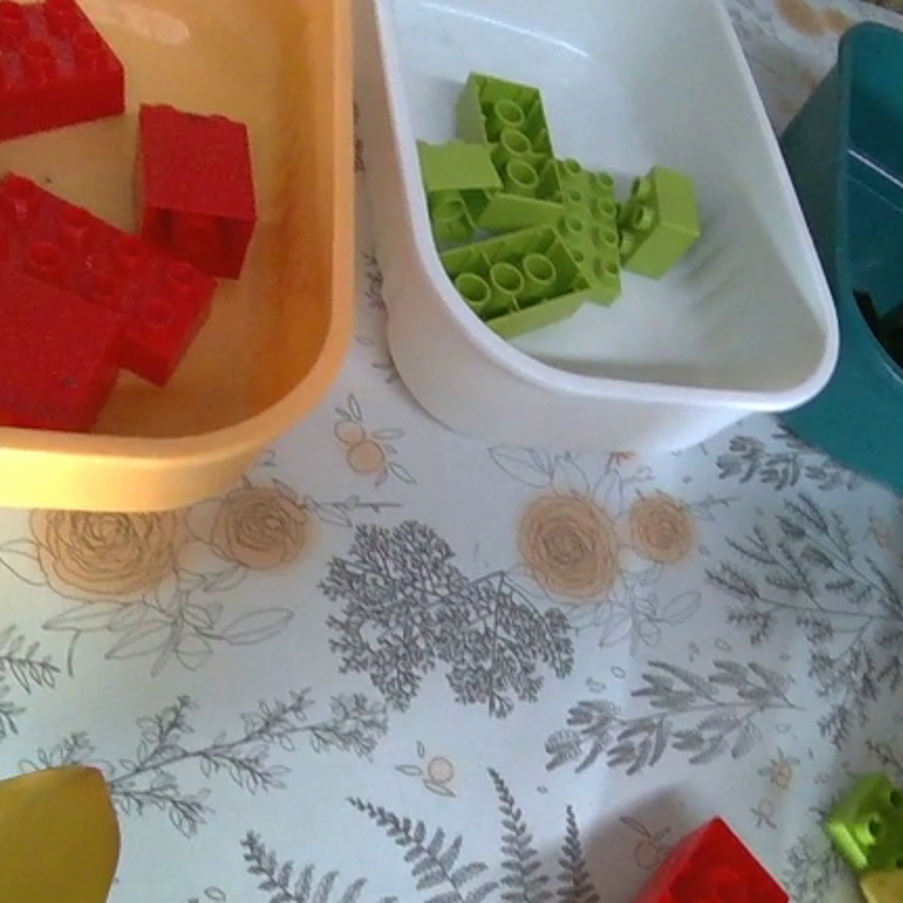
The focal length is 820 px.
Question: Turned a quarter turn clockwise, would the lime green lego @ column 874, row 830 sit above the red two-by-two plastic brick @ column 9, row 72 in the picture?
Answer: No.

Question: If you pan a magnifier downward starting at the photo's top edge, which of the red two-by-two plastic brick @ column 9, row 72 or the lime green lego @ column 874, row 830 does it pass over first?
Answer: The red two-by-two plastic brick.

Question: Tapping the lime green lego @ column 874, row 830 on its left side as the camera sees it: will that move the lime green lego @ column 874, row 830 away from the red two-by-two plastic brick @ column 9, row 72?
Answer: Yes.

